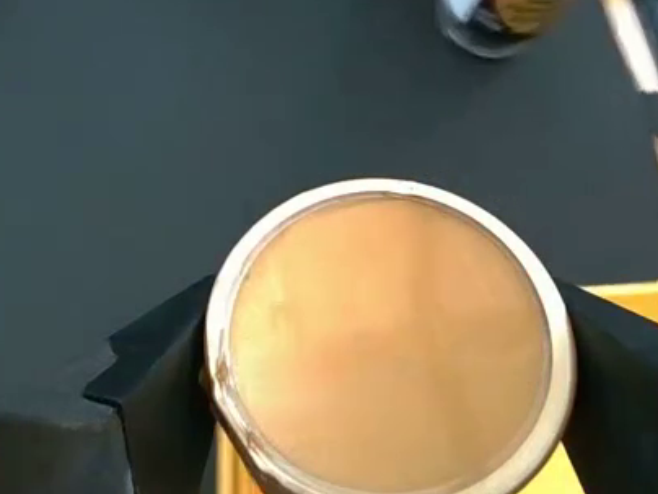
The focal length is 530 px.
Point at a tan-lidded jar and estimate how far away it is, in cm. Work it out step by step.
Location: (391, 352)
Edges: (206, 339), (570, 339)
Size in the image = 570 - 206 = 364 px
True size ~ 5.8 cm
Depth = focal length * true size / size in the image = 530 * 5.8 / 364 = 8.4 cm
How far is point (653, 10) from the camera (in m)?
0.339
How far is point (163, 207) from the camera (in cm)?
24.7
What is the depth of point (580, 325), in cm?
8.3
